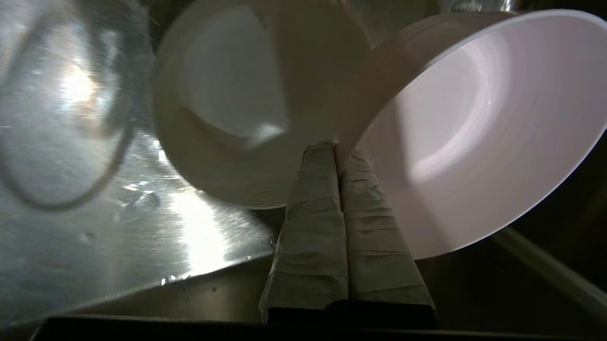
[INFO] the white bowl at pixel (246, 94) camera range: 20 centimetres.
[INFO] depth at point (271, 115): 21 centimetres.
[INFO] depth reading for point (246, 149): 21 centimetres.
[INFO] Euclidean point (271, 115)–the white bowl at pixel (246, 94): 2 centimetres.
[INFO] distance camera to point (232, 111): 20 centimetres.
[INFO] depth of point (254, 90): 20 centimetres.
